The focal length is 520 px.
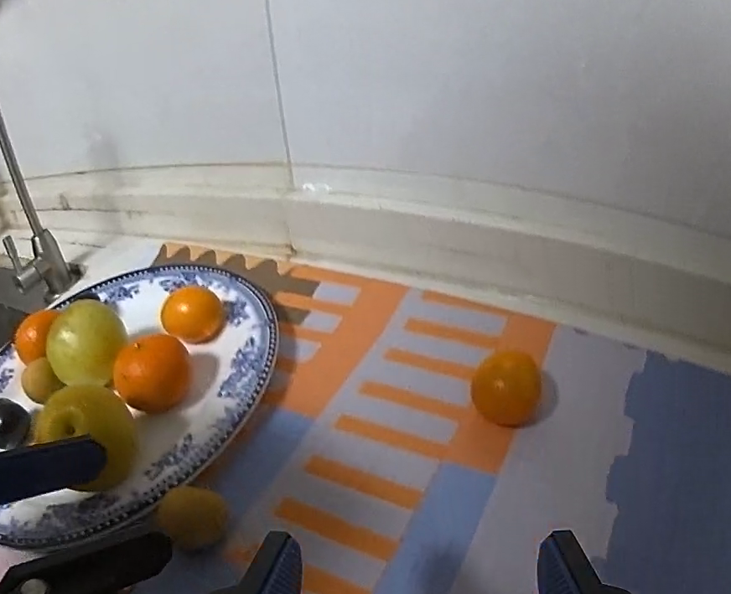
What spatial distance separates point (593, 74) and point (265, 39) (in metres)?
0.196

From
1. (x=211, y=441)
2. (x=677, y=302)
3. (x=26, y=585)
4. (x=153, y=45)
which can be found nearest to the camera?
(x=26, y=585)

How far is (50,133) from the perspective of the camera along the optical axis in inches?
18.04

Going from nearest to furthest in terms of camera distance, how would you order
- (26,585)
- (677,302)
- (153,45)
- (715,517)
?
(26,585) < (715,517) < (677,302) < (153,45)

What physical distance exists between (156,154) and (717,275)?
41.3cm

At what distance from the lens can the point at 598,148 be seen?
242 mm

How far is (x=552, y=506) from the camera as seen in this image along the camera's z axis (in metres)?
0.177

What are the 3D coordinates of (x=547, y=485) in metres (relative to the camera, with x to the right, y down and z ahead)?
(0.072, 0.073, 0.185)

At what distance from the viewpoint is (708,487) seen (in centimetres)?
17.0

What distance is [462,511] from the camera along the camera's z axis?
0.181m

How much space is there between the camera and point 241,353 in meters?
0.261

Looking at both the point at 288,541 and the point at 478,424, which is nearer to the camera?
the point at 288,541

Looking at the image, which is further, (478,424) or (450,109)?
(450,109)

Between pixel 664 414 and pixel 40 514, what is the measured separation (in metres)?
0.292

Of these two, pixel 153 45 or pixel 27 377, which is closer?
pixel 27 377

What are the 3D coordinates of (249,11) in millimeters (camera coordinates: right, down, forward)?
(-77, -186, 291)

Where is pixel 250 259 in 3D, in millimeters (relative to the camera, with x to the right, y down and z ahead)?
(-79, -27, 349)

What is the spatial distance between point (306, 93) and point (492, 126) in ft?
0.389

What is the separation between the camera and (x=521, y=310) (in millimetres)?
283

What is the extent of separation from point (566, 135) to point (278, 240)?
0.682 ft

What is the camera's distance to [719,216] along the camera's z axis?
22.3 cm

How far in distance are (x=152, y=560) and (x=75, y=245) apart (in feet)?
1.406

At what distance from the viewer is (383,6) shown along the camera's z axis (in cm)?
25.4
